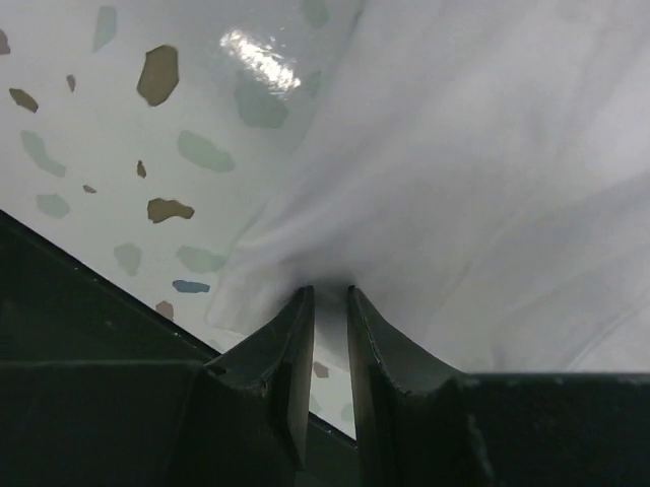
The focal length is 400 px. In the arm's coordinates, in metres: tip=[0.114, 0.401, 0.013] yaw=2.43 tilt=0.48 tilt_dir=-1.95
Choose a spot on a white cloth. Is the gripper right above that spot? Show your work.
White cloth: pixel (468, 183)
Where the gripper would land: (331, 290)
Gap right in the image ≈ 0.044 m
Gap up in the image ≈ 0.045 m
Image right, in the arm's axes = (cos(yaw), sin(yaw)) = (cos(2.43), sin(2.43)) = (-0.757, 0.653)
Image up, in the arm's axes = (-sin(yaw), cos(yaw)) = (-0.653, -0.757)
Move = gap right × image right + gap up × image up = 0.044 × (-0.757, 0.653) + 0.045 × (-0.653, -0.757) = (-0.063, -0.005) m
Goal = tip + move = (0.114, 0.401) + (-0.063, -0.005) = (0.051, 0.396) m
Distance to move = √((-0.063)² + (-0.005)²) = 0.063 m
Lined up (within 0.02 m)? 0.063 ≥ 0.02, so no
